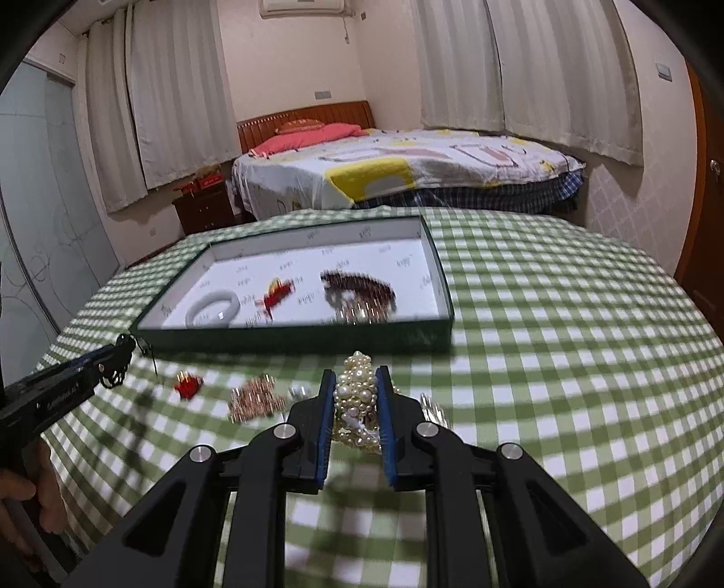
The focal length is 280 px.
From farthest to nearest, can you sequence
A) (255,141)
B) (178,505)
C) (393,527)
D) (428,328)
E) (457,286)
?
1. (255,141)
2. (457,286)
3. (428,328)
4. (393,527)
5. (178,505)

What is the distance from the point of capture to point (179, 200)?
1680 mm

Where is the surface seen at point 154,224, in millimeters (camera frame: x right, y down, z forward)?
(-1774, -758, 1910)

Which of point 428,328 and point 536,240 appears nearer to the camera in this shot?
point 428,328

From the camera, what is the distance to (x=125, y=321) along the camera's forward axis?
31.1 centimetres

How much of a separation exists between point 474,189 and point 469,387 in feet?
2.357

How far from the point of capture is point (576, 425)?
122mm

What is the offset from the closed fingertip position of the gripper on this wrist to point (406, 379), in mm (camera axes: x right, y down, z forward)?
(35, 11, 54)

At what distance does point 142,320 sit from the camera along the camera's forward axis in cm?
25.1

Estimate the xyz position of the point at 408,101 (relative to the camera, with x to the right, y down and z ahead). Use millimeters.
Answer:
(468, -1788, 1846)

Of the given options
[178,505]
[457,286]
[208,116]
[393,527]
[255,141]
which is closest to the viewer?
[178,505]

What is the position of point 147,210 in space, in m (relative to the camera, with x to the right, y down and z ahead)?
(-1.800, -0.872, 1.811)

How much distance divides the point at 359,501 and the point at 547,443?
0.376ft

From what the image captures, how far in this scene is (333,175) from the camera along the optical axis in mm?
534

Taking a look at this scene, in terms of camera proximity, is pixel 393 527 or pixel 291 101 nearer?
pixel 393 527

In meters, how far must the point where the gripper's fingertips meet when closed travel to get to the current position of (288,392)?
0.079

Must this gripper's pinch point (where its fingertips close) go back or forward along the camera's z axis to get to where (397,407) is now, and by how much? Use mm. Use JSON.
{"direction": "back", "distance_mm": 42}

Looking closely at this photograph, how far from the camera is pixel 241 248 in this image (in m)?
0.384

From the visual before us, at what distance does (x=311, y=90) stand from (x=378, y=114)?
712 mm

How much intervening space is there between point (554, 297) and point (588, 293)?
0.168ft

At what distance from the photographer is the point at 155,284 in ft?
1.284

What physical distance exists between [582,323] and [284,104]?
2.743 m

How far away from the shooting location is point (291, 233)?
14.37 inches

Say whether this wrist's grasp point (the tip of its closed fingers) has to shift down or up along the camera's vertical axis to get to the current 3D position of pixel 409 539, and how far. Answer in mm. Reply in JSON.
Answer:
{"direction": "down", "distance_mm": 77}

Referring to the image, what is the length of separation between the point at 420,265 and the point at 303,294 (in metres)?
0.129

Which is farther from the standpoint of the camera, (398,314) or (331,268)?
(331,268)

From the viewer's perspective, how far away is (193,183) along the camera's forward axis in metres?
1.730
